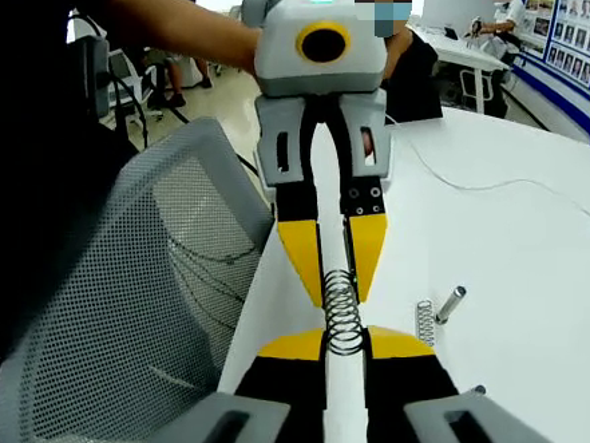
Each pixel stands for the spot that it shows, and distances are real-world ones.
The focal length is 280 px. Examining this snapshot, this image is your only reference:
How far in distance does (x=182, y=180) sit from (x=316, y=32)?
221 mm

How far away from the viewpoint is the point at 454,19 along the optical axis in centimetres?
289.0

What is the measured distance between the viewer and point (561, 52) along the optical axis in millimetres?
1617

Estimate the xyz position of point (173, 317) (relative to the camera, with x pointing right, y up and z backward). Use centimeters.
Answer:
(-13.1, -10.1, -26.7)

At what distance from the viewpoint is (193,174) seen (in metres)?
0.297

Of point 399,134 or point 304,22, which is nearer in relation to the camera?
point 304,22

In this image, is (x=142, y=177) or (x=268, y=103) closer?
(x=268, y=103)

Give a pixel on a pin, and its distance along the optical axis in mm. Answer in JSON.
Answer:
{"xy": [451, 305], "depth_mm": 231}

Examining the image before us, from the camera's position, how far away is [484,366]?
211mm

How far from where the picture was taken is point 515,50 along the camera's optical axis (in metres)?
1.566

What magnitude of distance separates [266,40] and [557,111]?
354.4 cm

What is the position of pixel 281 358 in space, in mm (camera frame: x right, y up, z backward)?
(-6, -43, -83)

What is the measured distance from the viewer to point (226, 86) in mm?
3213

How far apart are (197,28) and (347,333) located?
0.967ft

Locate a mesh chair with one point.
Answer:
(130,295)

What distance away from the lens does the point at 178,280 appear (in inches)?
11.14

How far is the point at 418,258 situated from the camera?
1.049ft

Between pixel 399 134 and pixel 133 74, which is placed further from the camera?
pixel 133 74

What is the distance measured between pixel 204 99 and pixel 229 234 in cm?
307.7
